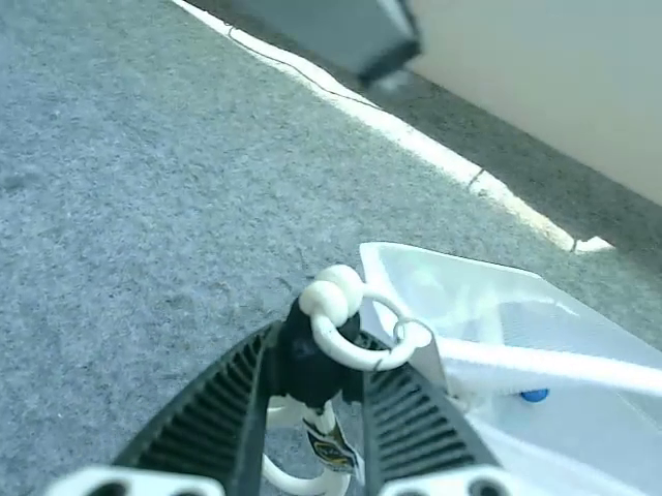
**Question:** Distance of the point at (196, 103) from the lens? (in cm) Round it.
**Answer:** 41 cm

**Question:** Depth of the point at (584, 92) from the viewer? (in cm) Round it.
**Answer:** 43 cm

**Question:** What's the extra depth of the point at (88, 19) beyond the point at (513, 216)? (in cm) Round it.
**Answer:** 10 cm

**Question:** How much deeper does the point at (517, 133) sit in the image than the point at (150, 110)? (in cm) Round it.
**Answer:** 8 cm

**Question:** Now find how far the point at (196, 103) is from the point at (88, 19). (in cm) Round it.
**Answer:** 19 cm

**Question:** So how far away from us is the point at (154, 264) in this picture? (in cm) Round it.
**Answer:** 28 cm

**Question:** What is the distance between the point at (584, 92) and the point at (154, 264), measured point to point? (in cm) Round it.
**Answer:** 40 cm

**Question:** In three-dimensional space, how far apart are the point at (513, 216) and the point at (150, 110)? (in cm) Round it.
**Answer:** 32 cm

